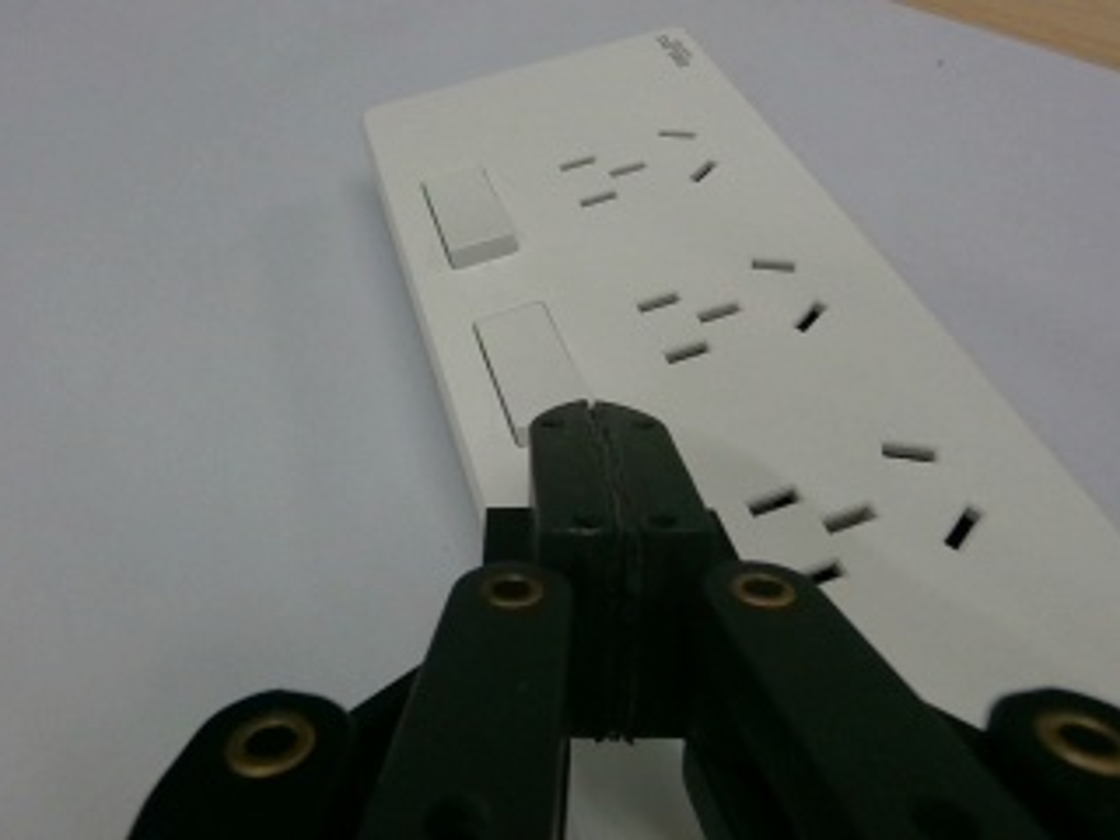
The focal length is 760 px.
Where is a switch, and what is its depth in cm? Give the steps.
Pixel: (533, 372)
Endpoints: (495, 384), (565, 352)
Apparent size = sqrt((565 - 495)^2 + (384 - 352)^2) = 77 px
Real size: about 1.4 cm
Distance from the camera = focal length * real size / apparent size = 760 * 1.4 / 77 = 13.8 cm
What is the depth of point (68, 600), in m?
0.145
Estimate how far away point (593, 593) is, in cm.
7.8
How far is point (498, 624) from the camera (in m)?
0.067
